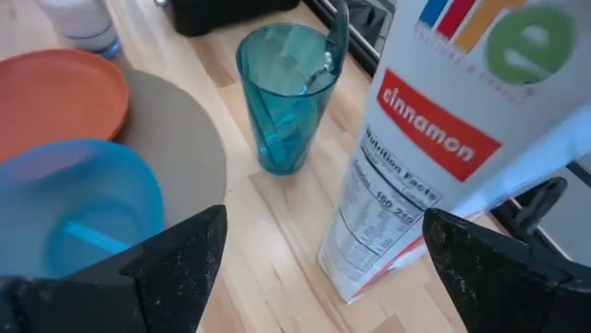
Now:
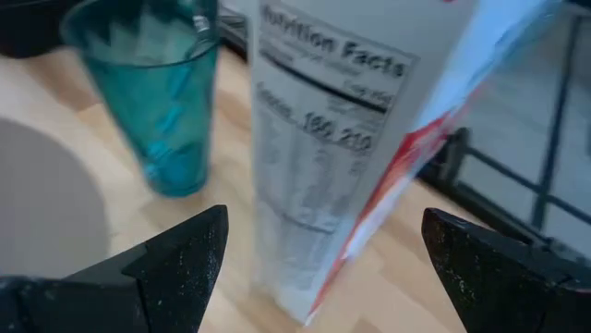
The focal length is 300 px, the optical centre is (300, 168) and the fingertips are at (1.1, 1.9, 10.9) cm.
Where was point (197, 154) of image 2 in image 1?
[300, 148]
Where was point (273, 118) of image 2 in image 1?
[359, 181]
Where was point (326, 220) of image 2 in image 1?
[377, 247]
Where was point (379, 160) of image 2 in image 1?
[415, 230]
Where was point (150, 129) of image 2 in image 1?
[270, 122]
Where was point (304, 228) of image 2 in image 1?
[362, 245]
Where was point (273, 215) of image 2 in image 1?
[345, 228]
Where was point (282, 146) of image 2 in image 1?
[360, 197]
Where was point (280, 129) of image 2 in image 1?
[361, 189]
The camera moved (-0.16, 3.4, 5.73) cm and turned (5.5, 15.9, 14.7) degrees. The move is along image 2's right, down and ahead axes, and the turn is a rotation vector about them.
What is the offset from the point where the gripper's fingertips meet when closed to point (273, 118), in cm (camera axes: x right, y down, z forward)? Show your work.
Match in image 1: (359, 181)
Lens distortion: small
Corrected for the turn = (359, 181) rotated by (-5.5, -15.9, -14.7) degrees = (281, 205)
Parallax in y = 205 - 118 = 87 px
Pixels from centre = 205 - 168 = 37 px
Depth = (focal length * move down - pixels from centre * move ahead) / parallax = (300 * 3.4 - 37 * 5.73) / 87 = (1020 - 212.01) / 87 = 807.99 / 87 = 9.3 cm
Right of the camera = (x - centre x) * depth / focal length = (273 - 300) * 9.3 / 300 = -0.8 cm
Down from the camera = (y - centre y) * depth / focal length = (118 - 168) * 9.3 / 300 = -1.6 cm
Offset = (right, down, depth) - fingertips = (-0.8, -1.6, 9.3) - (1.1, 1.9, 10.9) = (-1.9, -3.5, -1.6) cm
Would closing now pinch that exact spot? no
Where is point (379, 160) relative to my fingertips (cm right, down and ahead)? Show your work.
Match in image 1: (415, 230)
Lens distortion: small
Corrected for the turn = (415, 230) rotated by (-5.5, -15.9, -14.7) degrees = (343, 235)
Parallax in y = 235 - 160 = 75 px
Pixels from centre = 235 - 168 = 67 px
Depth = (focal length * move down - pixels from centre * move ahead) / parallax = (300 * 3.4 - 67 * 5.73) / 75 = (1020 - 383.91) / 75 = 636.09 / 75 = 8.5 cm
Right of the camera = (x - centre x) * depth / focal length = (379 - 300) * 8.5 / 300 = 2.2 cm
Down from the camera = (y - centre y) * depth / focal length = (160 - 168) * 8.5 / 300 = -0.2 cm
Offset = (right, down, depth) - fingertips = (2.2, -0.2, 8.5) - (1.1, 1.9, 10.9) = (1.1, -2.1, -2.4) cm
Would closing now pinch that exact spot? no
